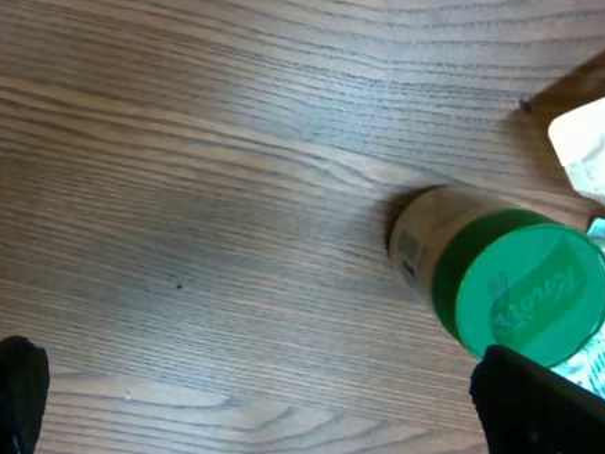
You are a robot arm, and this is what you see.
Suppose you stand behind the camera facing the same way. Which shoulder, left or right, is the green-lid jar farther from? Left
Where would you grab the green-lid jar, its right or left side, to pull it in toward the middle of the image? Left
